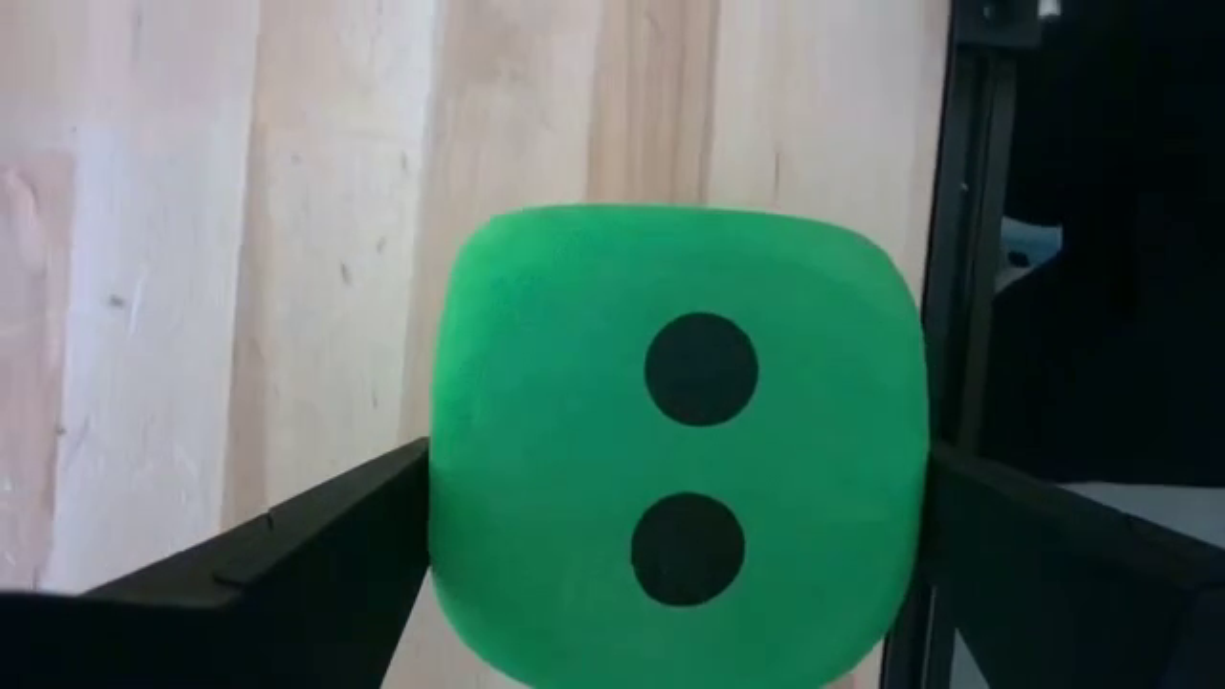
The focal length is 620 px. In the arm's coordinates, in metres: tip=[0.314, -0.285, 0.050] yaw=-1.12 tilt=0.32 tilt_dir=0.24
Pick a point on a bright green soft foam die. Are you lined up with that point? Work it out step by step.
Bright green soft foam die: pixel (678, 446)
Going straight down, the gripper lands at: (675, 458)
Gap right in the image ≈ -0.003 m
Gap up in the image ≈ 0.006 m
Image right, in the arm's axes = (cos(yaw), sin(yaw)) = (cos(-1.12), sin(-1.12)) = (0.436, -0.900)
Image up, in the arm's axes = (-sin(yaw), cos(yaw)) = (0.900, 0.436)
Move = gap right · image right + gap up · image up = -0.003 · (0.436, -0.900) + 0.006 · (0.900, 0.436) = (0.004, 0.005) m
Goal = tip + move = (0.314, -0.285) + (0.004, 0.005) = (0.318, -0.280) m
Length of the move = √(0.004² + 0.005²) = 0.006 m
Lined up (within 0.02 m)? 0.006 < 0.02, so yes
